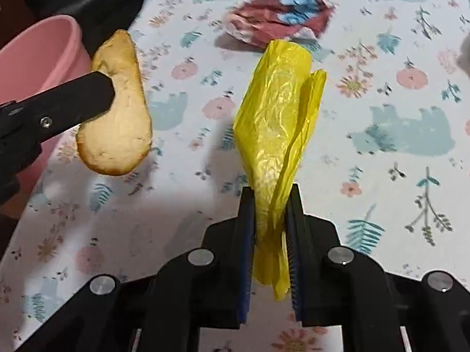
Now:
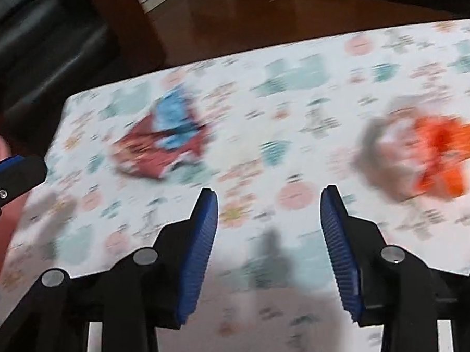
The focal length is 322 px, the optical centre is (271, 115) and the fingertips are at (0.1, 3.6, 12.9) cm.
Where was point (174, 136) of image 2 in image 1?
[293, 14]
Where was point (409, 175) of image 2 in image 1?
out of view
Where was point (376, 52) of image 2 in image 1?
out of view
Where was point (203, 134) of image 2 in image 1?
[322, 17]
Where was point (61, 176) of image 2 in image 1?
[147, 48]
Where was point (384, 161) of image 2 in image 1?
out of view
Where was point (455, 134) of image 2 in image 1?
out of view
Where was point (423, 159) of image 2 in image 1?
out of view
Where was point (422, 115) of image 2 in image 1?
out of view
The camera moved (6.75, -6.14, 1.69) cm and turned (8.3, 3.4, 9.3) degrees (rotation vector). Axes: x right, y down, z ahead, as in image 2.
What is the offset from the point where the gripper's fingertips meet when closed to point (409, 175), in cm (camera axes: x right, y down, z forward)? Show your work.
Same point in image 1: out of view, so can't triangulate
Depth: about 15.9 cm
Right of the camera: about 7.4 cm
Down from the camera: about 3.2 cm
From the fingertips = (right, down, depth) - fingertips = (7.4, 3.2, 15.9) - (0.1, 3.6, 12.9) = (7.3, -0.4, 3.0) cm
Between the fingers? no
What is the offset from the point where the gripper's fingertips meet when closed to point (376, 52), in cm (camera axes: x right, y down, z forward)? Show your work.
Same point in image 1: out of view, so can't triangulate
Depth: about 26.8 cm
Right of the camera: about 9.2 cm
Down from the camera: about -5.5 cm
From the fingertips = (right, down, depth) - fingertips = (9.2, -5.5, 26.8) - (0.1, 3.6, 12.9) = (9.1, -9.1, 13.9) cm
Between the fingers? no
